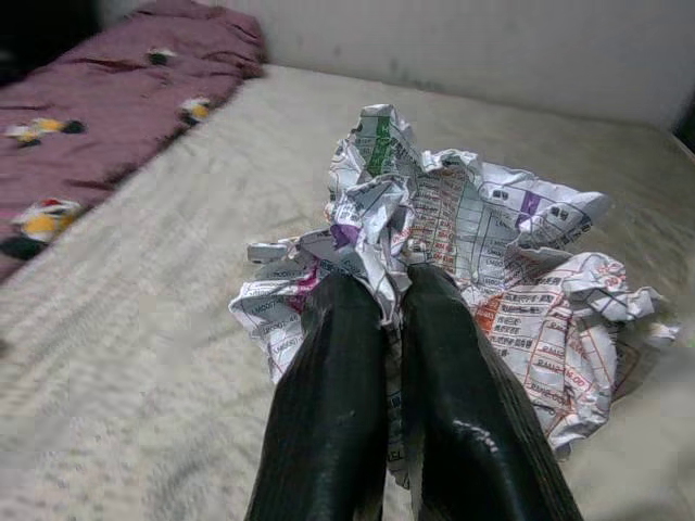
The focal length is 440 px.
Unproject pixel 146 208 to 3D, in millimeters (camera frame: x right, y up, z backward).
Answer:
(-339, 86, -749)

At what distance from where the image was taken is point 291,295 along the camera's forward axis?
107 millimetres

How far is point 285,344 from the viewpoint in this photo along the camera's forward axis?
0.105 m

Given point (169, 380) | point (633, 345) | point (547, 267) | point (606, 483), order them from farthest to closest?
point (169, 380), point (606, 483), point (547, 267), point (633, 345)

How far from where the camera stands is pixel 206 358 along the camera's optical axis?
53.4 cm

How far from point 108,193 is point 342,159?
0.781 meters

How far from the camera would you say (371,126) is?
11.3 centimetres

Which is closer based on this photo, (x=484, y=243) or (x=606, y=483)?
(x=484, y=243)

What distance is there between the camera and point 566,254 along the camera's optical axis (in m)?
0.114

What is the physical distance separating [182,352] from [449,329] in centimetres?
52.6

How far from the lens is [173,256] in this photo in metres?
0.665

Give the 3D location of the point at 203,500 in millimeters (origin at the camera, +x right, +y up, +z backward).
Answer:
(-133, -225, -415)

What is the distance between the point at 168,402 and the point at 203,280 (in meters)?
0.194

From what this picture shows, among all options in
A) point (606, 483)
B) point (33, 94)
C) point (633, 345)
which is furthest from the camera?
point (33, 94)

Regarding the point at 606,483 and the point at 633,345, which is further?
the point at 606,483

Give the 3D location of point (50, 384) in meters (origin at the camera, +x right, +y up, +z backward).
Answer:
(-0.325, -0.137, -0.488)

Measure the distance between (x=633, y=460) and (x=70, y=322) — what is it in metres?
0.626

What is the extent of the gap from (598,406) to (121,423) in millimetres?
493

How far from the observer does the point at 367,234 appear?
0.091 metres

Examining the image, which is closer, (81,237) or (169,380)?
(169,380)

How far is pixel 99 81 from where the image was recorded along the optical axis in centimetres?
105.5

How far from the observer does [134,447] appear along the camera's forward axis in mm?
447

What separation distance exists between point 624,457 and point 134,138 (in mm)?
936
